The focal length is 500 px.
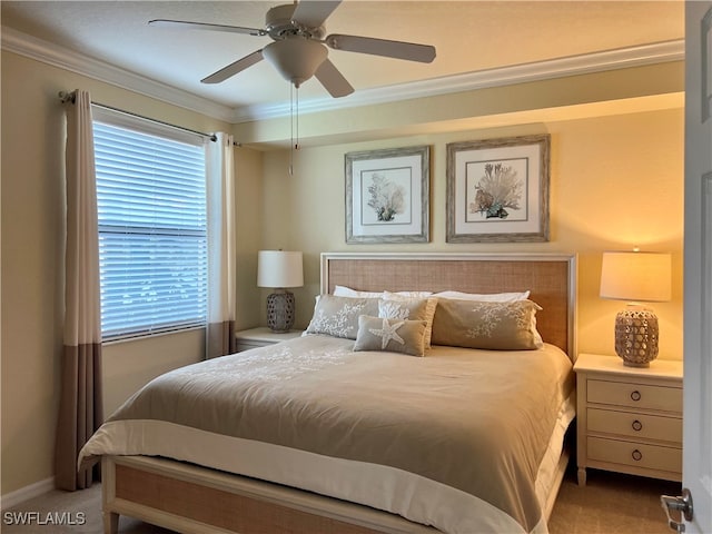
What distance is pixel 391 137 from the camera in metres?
4.10

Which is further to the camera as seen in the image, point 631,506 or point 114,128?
point 114,128

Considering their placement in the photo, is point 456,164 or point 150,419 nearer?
point 150,419

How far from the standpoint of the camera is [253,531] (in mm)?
2170

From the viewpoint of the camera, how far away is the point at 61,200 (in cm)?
307

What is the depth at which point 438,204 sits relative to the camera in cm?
403

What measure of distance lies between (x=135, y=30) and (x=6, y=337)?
1.85m

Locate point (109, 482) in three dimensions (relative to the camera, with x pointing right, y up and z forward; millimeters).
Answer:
(-1234, -1078, 2516)

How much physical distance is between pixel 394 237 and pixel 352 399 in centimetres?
224

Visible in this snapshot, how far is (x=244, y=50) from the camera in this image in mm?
3010

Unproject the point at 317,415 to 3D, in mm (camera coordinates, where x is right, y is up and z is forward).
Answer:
(-159, -616, 2084)

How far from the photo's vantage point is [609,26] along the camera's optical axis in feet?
8.80

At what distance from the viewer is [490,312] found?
10.9 ft

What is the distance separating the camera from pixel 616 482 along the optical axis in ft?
10.2

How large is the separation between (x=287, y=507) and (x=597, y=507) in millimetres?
1806

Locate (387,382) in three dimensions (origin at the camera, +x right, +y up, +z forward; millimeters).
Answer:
(152, -551, 2406)

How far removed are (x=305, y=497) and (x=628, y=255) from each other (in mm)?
2366

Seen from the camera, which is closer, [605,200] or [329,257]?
[605,200]

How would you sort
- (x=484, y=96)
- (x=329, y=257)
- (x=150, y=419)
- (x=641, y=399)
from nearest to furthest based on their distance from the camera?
(x=150, y=419) < (x=641, y=399) < (x=484, y=96) < (x=329, y=257)

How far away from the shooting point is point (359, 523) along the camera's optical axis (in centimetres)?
192

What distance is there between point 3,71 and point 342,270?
2661mm

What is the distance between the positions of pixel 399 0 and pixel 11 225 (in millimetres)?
2428

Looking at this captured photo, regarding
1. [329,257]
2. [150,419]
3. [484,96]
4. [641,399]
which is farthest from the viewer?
[329,257]
